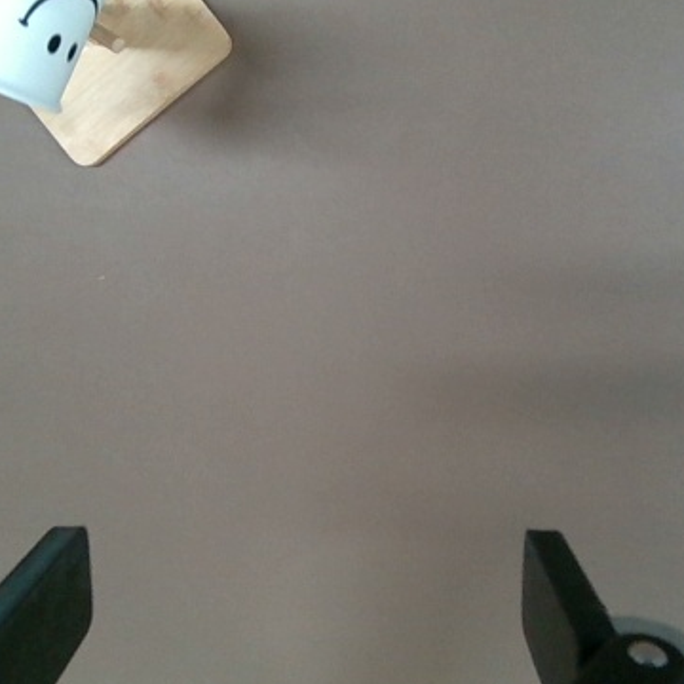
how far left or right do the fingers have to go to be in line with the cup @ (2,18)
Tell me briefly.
Close to 0.134 m to the left.
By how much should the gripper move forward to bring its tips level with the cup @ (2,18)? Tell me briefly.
About 0.150 m, forward only.
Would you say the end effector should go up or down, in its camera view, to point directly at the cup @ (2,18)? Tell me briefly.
Move the hand up.
